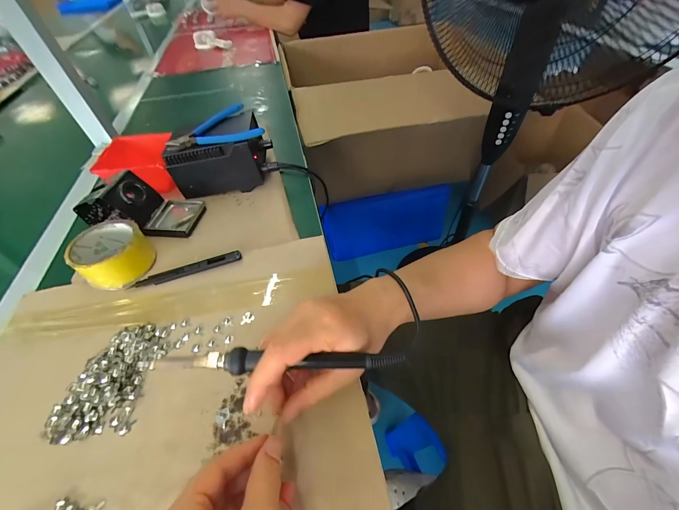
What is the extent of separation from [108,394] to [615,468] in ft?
1.56

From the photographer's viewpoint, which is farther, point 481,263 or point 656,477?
point 481,263

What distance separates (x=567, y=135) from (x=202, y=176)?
70.95 inches

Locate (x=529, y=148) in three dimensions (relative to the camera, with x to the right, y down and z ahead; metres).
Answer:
(1.001, -0.560, 1.548)

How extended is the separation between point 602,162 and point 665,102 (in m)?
0.05

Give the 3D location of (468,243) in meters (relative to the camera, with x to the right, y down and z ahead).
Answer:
(0.175, -0.016, 0.398)

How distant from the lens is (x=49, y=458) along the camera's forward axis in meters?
0.27

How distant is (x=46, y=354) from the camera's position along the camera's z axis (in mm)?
334

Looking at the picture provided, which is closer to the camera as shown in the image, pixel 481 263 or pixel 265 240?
pixel 481 263

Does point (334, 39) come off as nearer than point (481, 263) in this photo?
No

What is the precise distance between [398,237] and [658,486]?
115.5cm

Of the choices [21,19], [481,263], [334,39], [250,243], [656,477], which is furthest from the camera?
[334,39]

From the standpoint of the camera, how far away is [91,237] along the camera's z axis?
40.6 centimetres

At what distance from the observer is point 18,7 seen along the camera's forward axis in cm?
46.5

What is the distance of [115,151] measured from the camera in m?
0.53

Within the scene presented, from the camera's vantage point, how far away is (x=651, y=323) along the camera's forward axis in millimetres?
215

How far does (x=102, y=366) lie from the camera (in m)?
0.32

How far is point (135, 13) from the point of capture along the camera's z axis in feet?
6.69

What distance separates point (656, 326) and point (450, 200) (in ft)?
3.53

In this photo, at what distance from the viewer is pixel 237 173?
1.594ft

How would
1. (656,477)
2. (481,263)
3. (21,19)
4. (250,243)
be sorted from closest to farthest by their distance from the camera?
(656,477)
(481,263)
(250,243)
(21,19)

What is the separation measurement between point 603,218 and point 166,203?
0.56 metres

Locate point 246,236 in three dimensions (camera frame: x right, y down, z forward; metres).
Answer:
(-0.139, -0.027, 0.437)
